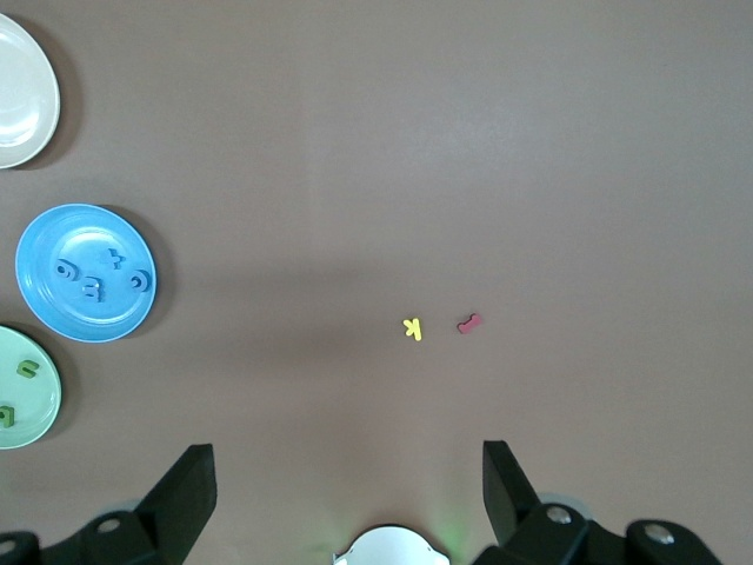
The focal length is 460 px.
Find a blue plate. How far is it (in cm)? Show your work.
Position in the image: (85, 265)
Endpoints: (17, 273), (155, 273)
Size in the image = 155 − 17 = 138 px
Real size ≈ 19.4 cm
Distance from the camera = focal length × real size / size in the image = 460 × 19.4 / 138 = 64.7 cm
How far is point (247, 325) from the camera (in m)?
0.669
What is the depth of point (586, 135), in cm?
60.7
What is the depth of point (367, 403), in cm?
68.9
